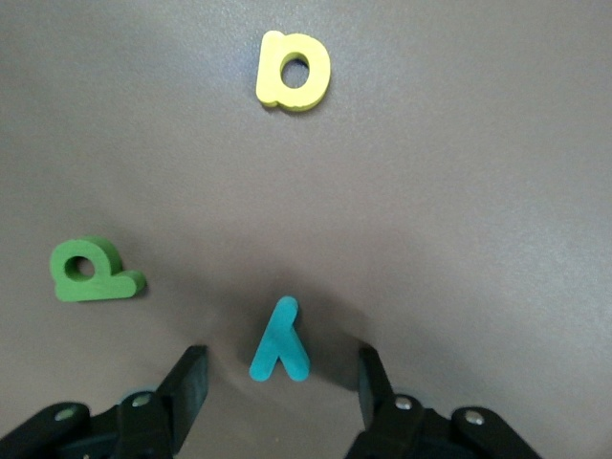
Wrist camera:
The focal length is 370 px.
Could you estimate how far the point at [355, 318] is from the camera, in inches? Number only. 5.8
Report the depth value at the point at [352, 164]. (in inches) Number only. 5.5
In this picture, how far from the camera is the point at [488, 189], in inches? Number only. 5.5
How far away from the viewer does the point at [164, 419] sit, in inches? Number only. 4.2
How far is the point at [546, 194] from where the picture was taken, in inches? Number only. 5.5
How much distance separates the camera from the point at [124, 252], in inches? Number only. 5.8
